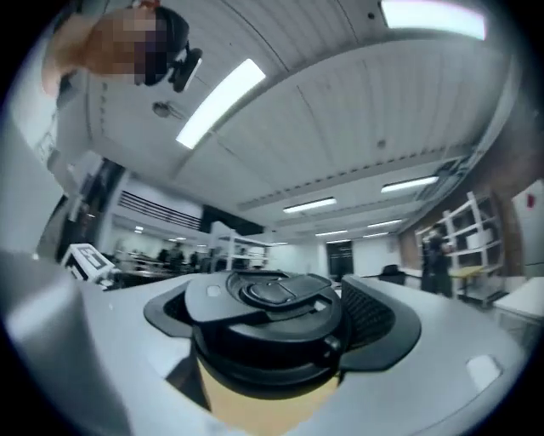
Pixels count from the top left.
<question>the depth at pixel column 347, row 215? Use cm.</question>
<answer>338.2 centimeters, roughly.</answer>
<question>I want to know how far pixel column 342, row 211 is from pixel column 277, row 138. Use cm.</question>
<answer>289.5 centimeters</answer>
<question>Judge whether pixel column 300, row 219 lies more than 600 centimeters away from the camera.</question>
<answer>No</answer>
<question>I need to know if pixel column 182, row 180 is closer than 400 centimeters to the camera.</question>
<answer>Yes</answer>
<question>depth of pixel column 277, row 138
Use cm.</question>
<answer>Its depth is about 151.5 centimeters.</answer>
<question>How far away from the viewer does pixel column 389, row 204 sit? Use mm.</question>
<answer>About 2762 millimeters from the camera.</answer>
